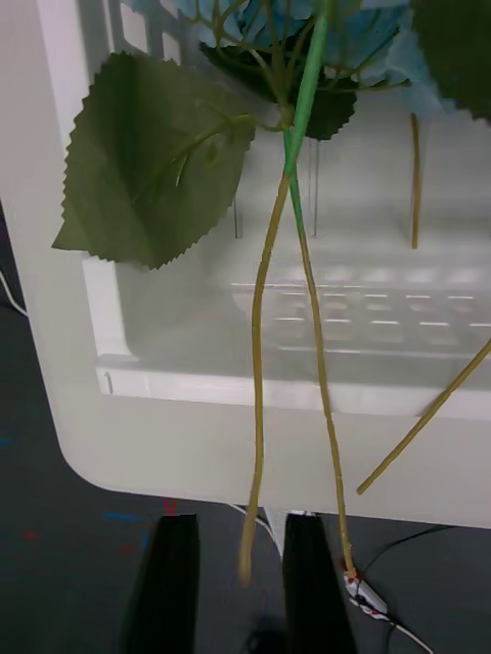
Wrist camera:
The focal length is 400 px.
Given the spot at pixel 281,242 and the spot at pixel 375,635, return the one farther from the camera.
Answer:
The spot at pixel 375,635, by depth.
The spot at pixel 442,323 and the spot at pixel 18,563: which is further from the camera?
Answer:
the spot at pixel 18,563
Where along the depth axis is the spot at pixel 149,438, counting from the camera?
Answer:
Approximately 34.9 cm.
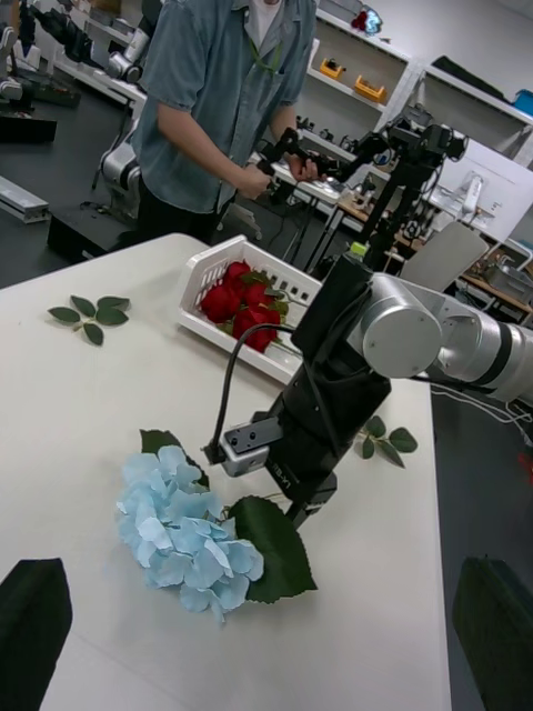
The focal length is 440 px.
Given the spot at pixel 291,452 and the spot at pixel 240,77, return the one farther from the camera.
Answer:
The spot at pixel 240,77, by depth.
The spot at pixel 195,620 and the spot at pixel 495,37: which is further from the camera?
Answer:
the spot at pixel 495,37
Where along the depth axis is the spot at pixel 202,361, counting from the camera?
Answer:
Approximately 71.1 cm.
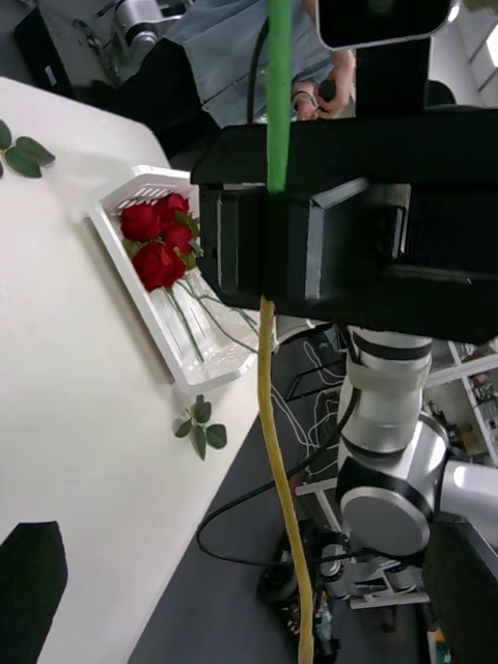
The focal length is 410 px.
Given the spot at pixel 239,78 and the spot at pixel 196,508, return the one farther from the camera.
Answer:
The spot at pixel 239,78, by depth.
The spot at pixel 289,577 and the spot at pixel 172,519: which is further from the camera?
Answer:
the spot at pixel 289,577
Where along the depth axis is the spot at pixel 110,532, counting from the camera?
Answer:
Approximately 48.0 cm.
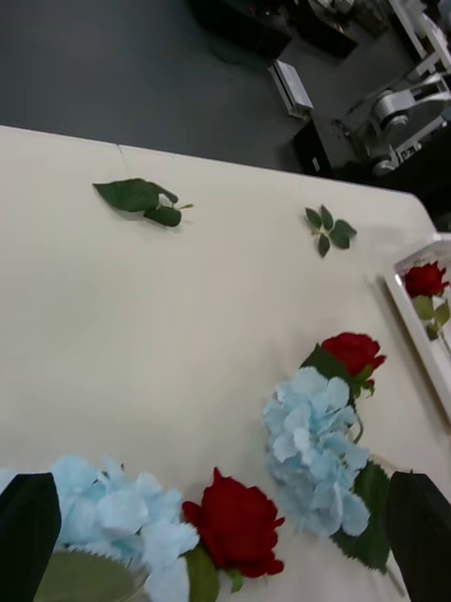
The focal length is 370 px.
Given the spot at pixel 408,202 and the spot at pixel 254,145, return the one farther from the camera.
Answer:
The spot at pixel 254,145, by depth.
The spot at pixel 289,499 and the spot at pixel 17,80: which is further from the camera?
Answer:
the spot at pixel 17,80
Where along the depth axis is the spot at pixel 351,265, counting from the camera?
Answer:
Approximately 67.7 cm.
